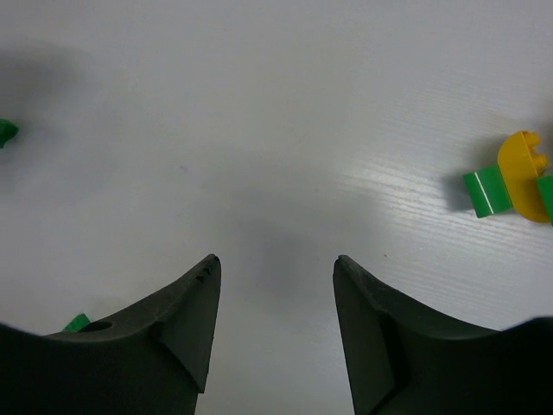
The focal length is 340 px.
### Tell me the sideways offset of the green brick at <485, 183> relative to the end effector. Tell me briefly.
5.6 inches right, more or less.

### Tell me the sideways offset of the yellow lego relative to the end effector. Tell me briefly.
6.3 inches right, more or less.

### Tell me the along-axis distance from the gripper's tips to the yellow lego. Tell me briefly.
Close to 3.4 inches.

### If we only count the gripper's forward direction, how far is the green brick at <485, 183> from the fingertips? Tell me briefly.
Estimated 3.2 inches.

